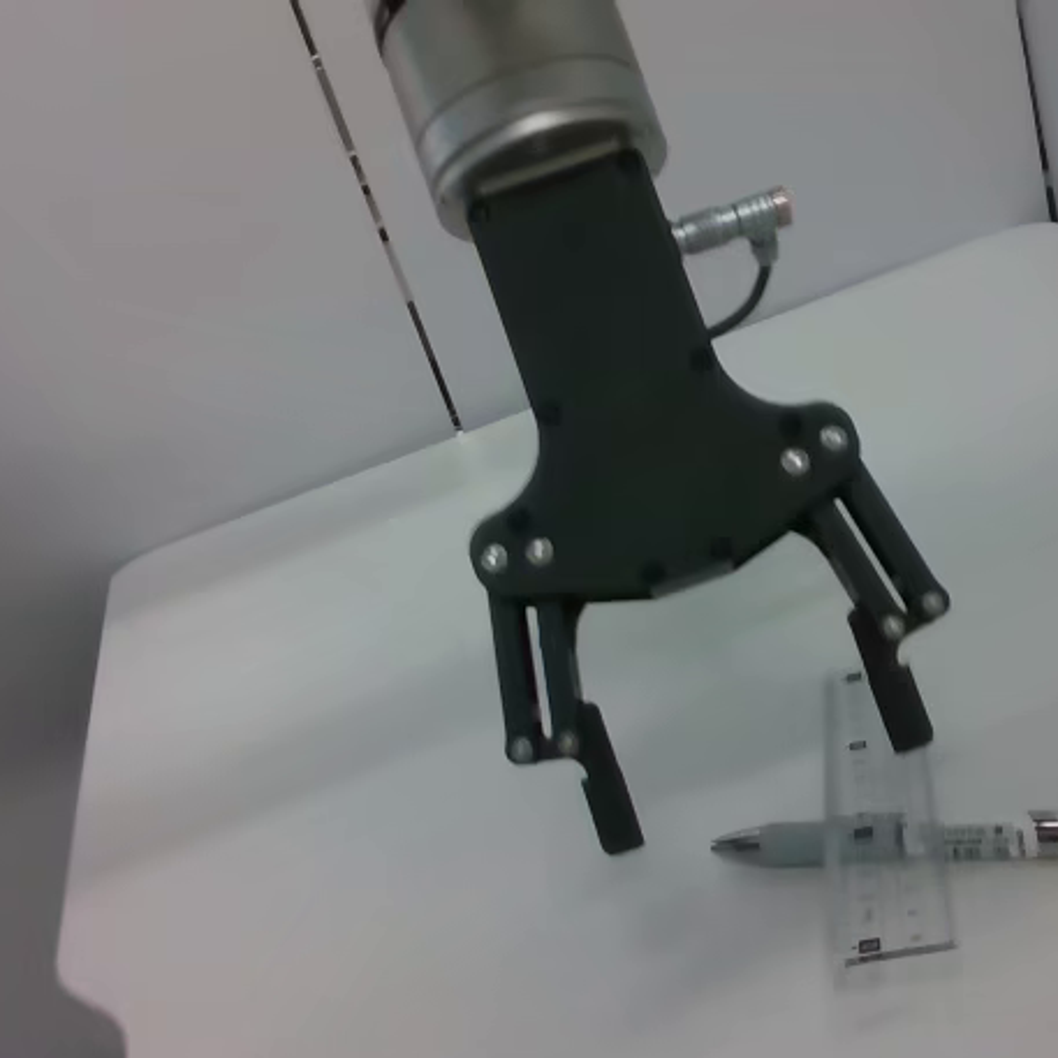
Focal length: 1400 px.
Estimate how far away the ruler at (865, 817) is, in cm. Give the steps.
Real size ≈ 3.0 cm
Edges: (826, 822), (934, 811)
Size in pixels = √((934 − 826)² + (822 − 811)²) = 109 px
Distance from the camera = focal length × real size ÷ size in pixels = 1400 × 3.0 ÷ 109 = 38.5 cm
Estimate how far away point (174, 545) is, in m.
0.787
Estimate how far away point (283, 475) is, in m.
0.811
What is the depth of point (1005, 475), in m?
0.574
